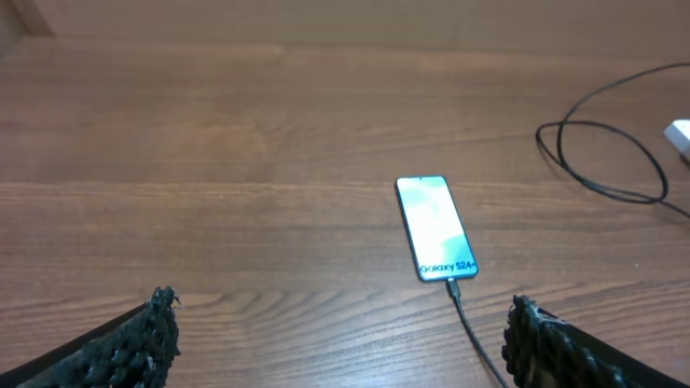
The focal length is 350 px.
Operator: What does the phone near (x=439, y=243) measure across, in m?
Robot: I'd say 0.078m.
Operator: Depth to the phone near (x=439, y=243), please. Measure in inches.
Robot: The camera is 17.7in from the phone near (x=439, y=243).
